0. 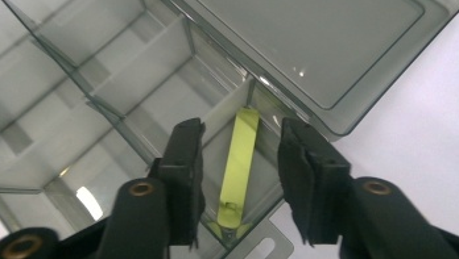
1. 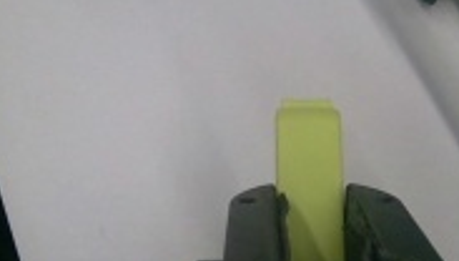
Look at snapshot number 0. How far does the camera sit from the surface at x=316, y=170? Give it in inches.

3.0 inches.

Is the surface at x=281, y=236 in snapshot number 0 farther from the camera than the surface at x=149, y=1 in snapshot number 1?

No.

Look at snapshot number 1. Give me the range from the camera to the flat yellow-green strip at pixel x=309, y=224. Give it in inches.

3.5 inches.

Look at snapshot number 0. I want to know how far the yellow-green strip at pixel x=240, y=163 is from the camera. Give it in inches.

6.1 inches.

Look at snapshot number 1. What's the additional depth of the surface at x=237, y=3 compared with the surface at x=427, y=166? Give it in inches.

1.1 inches.

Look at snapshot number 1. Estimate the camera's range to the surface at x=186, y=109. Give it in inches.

6.7 inches.

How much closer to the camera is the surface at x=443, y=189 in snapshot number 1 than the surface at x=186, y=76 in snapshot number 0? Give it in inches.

1.1 inches.

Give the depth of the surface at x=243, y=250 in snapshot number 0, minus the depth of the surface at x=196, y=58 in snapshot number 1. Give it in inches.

-2.1 inches.

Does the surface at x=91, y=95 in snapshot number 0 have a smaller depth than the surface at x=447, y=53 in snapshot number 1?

Yes.

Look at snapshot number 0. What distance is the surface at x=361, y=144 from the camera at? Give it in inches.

6.8 inches.

